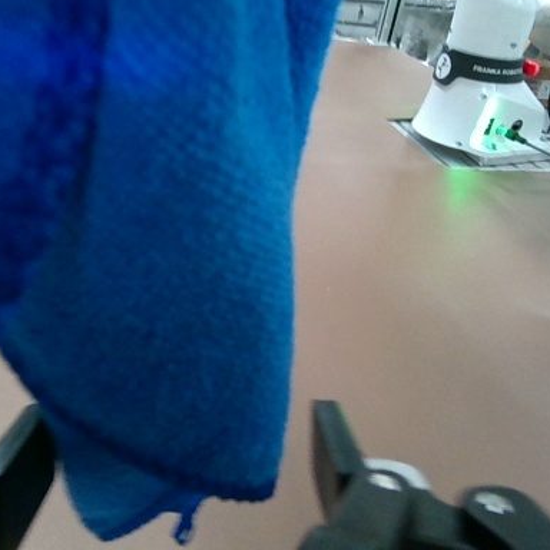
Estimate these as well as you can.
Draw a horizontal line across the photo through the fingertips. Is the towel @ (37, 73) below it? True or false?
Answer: False.
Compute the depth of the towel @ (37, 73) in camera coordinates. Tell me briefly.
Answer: I'd say 2.5 inches.
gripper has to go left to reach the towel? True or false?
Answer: true
